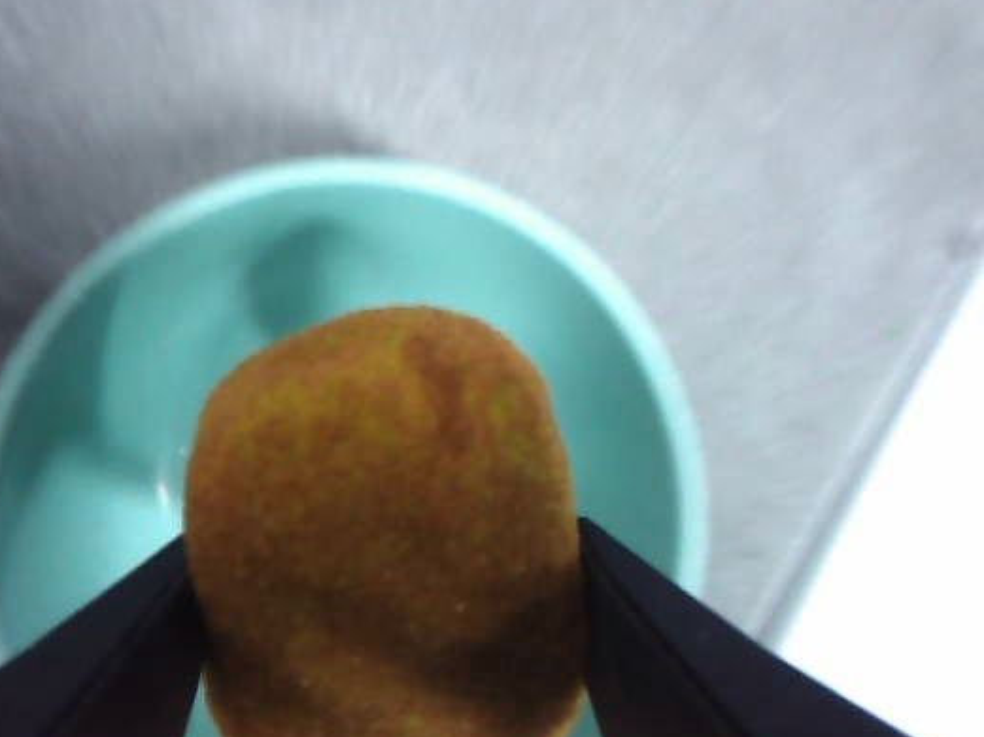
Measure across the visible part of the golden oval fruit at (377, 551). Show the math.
True size ≈ 4.8 cm
Edge pixels: (189, 561), (578, 542)
Size in the image = √((578 - 189)² + (561 - 542)²) = 389 px
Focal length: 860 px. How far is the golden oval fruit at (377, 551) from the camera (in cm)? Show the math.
Distance from the camera = focal length · true size / size in the image = 860 · 4.8 / 389 = 10.6 cm
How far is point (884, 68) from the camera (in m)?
0.232
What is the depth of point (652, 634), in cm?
9.0
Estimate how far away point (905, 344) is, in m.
0.229
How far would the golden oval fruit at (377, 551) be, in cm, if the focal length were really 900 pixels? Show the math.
Distance from the camera = focal length · true size / size in the image = 900 · 4.8 / 389 = 11.1 cm
